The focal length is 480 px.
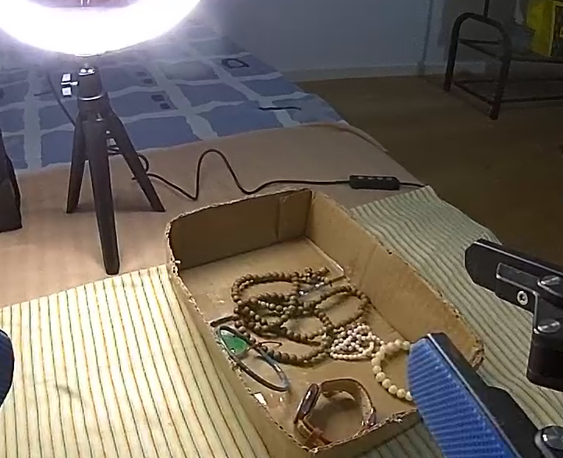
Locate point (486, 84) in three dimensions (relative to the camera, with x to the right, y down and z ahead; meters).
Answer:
(1.016, -0.669, 2.109)

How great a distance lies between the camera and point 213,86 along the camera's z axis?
97.3 centimetres

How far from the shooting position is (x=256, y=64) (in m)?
1.119

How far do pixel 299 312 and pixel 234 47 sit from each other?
3.300 ft

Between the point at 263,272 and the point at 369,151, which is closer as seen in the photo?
the point at 263,272

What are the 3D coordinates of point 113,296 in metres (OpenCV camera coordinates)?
(-0.156, 0.065, 0.430)

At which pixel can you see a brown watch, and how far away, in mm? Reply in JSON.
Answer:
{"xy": [333, 406], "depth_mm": 350}

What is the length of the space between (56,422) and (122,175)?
0.381m

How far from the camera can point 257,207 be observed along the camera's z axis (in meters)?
0.478

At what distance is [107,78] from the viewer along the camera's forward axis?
980mm

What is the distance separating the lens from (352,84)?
199.3 centimetres

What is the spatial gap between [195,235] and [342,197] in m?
0.234

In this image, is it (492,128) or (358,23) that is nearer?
(492,128)

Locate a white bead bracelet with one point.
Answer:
(387, 368)

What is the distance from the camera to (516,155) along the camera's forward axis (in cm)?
153.3

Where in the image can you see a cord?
[231,343]

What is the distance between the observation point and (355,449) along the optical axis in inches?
11.34

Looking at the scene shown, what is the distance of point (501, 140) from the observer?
1635 millimetres

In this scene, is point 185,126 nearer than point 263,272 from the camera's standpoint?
No

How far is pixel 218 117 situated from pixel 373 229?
1.309 ft

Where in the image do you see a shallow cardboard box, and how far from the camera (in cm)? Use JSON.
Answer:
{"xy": [369, 242], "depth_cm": 44.0}
